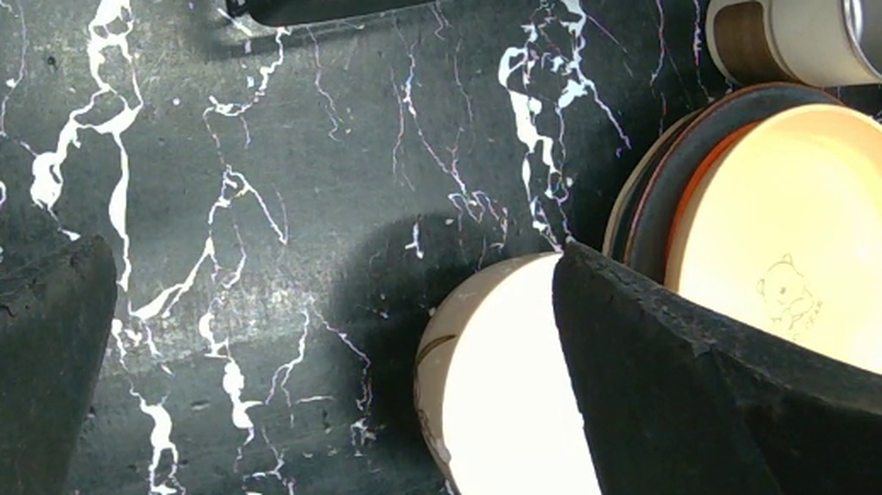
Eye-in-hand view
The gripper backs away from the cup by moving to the left.
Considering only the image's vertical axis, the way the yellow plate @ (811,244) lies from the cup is down.
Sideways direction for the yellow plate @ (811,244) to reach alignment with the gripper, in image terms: left.
